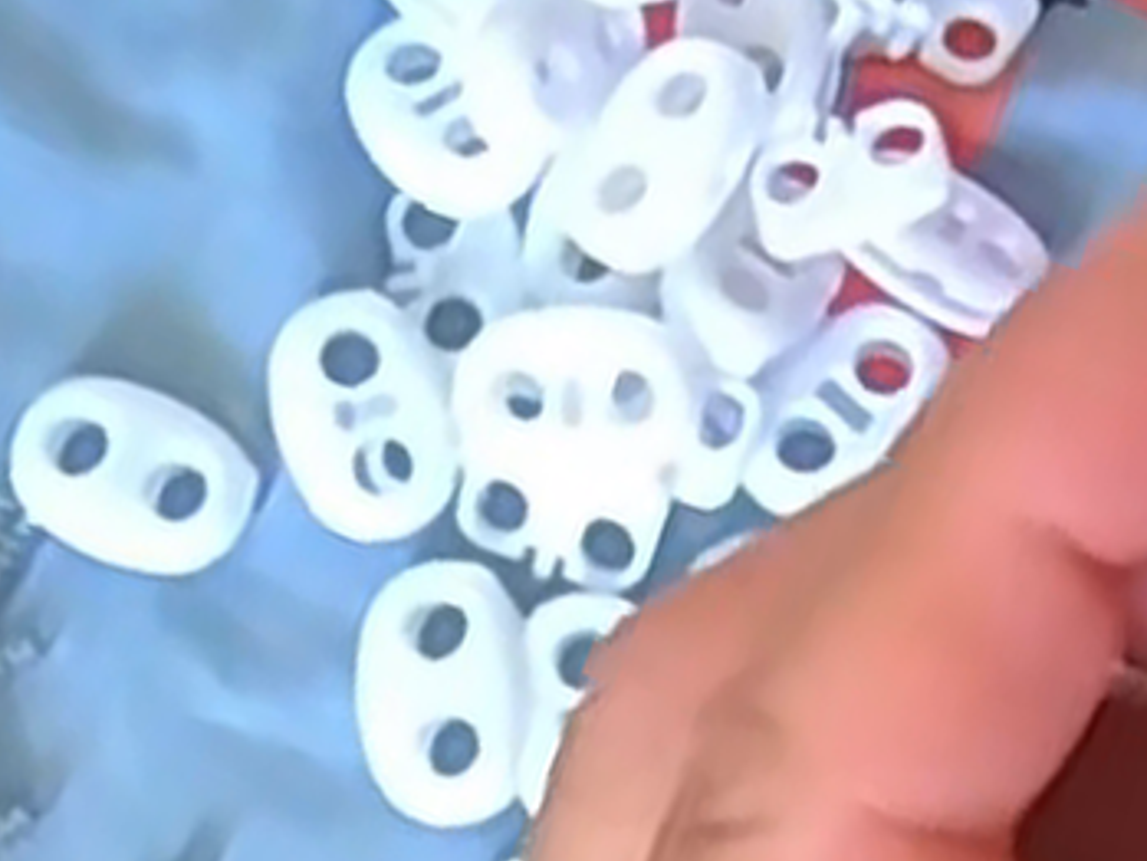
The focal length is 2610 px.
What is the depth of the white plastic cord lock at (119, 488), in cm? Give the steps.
Edges: (16, 425), (244, 530)
True size ≈ 2.3 cm
Apparent size = √((244 − 16)² + (530 − 425)²) = 251 px
Depth = focal length × true size ÷ apparent size = 2610 × 2.3 ÷ 251 = 23.9 cm
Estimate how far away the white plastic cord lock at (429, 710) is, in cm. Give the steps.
Edges: (439, 558), (439, 829)
True size ≈ 2.4 cm
Apparent size = 829 − 558 = 271 px
Depth = focal length × true size ÷ apparent size = 2610 × 2.4 ÷ 271 = 23.1 cm
